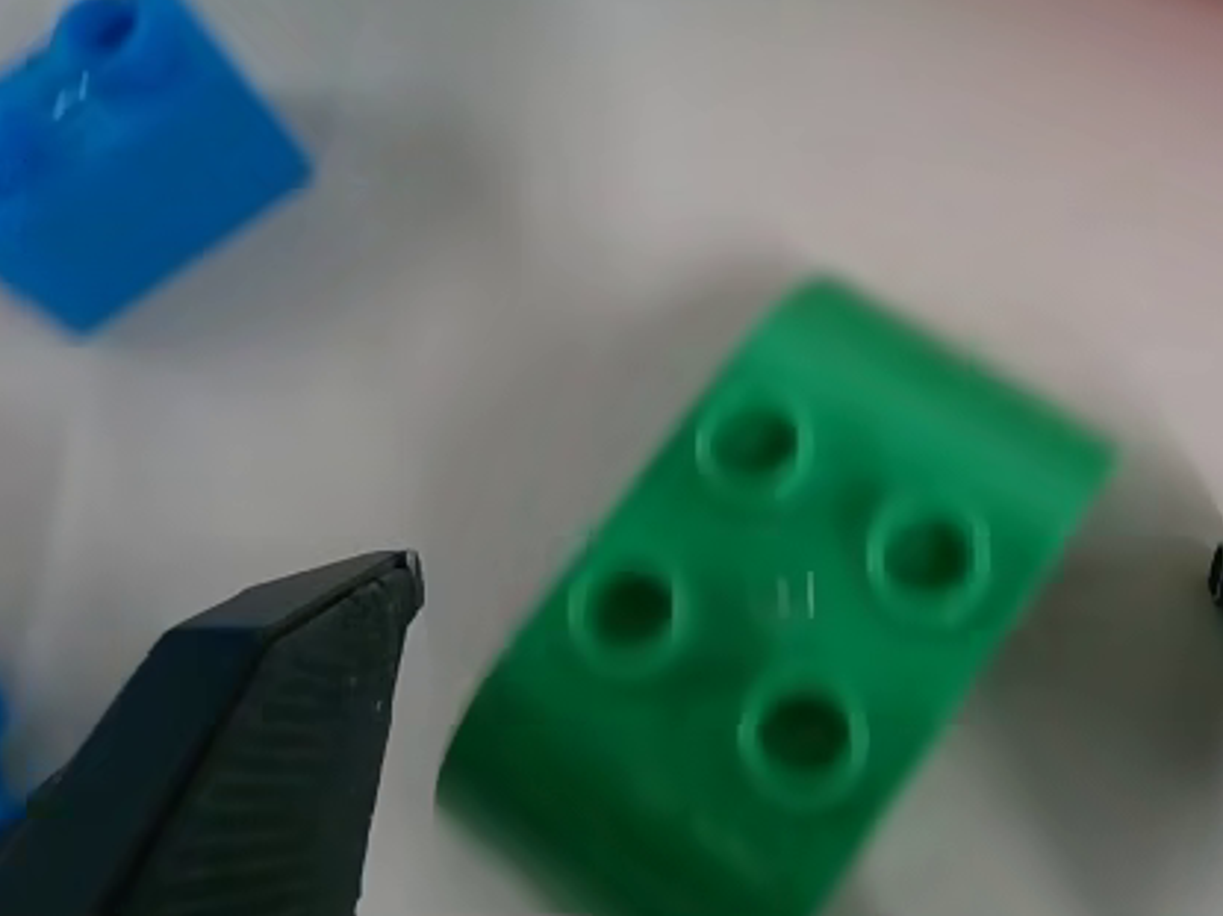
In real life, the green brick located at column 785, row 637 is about 2.3 in long.
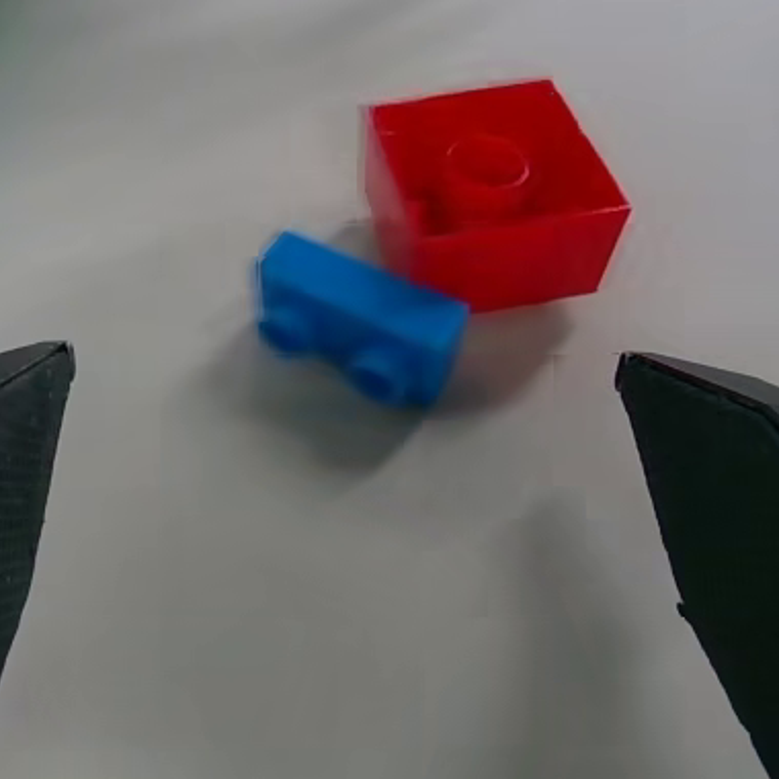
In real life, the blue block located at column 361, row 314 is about 1.3 in long.
